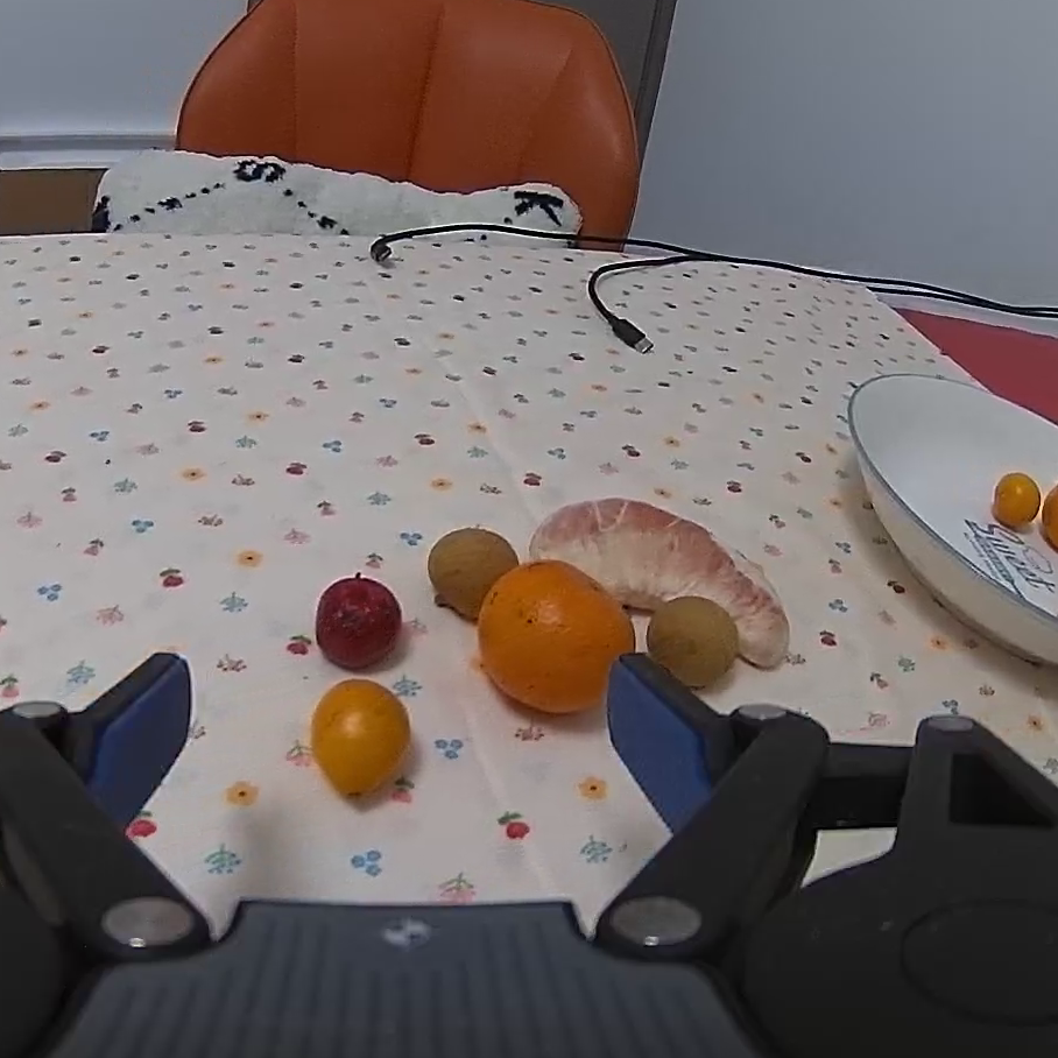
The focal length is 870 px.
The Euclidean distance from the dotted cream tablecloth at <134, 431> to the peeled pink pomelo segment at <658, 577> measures twenty centimetres.
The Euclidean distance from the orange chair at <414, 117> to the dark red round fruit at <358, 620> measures seventy-eight centimetres.
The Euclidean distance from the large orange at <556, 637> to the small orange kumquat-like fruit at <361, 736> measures six centimetres.
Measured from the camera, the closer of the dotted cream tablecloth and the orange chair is the dotted cream tablecloth.
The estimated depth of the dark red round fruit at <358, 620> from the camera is twenty-three centimetres.
